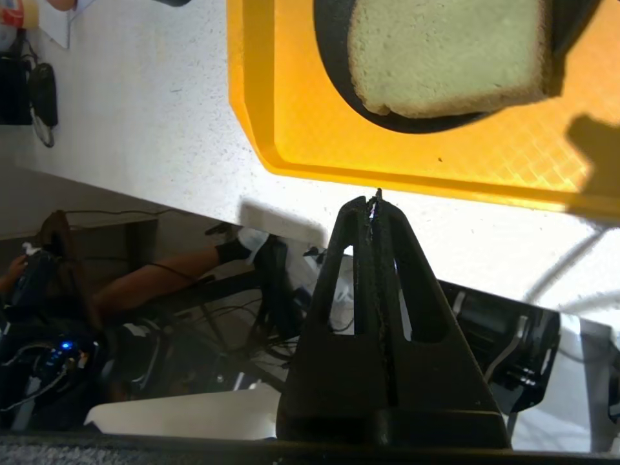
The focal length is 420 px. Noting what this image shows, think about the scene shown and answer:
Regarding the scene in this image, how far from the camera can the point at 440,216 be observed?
304 millimetres

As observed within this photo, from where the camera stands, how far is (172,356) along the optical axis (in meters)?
0.652

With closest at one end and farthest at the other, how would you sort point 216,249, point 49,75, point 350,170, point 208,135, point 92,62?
1. point 350,170
2. point 208,135
3. point 92,62
4. point 49,75
5. point 216,249

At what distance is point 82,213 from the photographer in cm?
194.6

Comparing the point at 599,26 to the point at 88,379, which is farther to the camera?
the point at 88,379

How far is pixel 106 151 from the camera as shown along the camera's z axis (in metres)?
0.709

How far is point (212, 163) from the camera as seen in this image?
1.611 feet

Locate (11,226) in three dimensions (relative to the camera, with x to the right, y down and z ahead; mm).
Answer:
(-1208, -25, 1740)

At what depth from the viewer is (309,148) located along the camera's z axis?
1.243 ft

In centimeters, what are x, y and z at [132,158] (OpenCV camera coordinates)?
(-26.8, -11.2, 64.3)

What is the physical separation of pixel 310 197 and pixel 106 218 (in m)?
1.927

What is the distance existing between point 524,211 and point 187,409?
1.183 ft

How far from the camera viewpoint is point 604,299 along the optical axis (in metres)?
0.239

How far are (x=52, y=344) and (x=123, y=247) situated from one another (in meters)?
1.957

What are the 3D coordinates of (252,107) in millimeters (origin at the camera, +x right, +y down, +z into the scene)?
(-53, -117, 392)

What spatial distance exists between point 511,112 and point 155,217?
2185mm

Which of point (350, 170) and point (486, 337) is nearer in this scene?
point (350, 170)

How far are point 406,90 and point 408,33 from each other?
35 millimetres

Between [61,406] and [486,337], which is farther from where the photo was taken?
[486,337]

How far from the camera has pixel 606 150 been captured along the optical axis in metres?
0.225

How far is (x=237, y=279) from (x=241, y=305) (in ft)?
0.762

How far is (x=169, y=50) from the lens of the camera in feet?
1.691

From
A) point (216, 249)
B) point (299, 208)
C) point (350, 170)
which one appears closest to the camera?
point (350, 170)
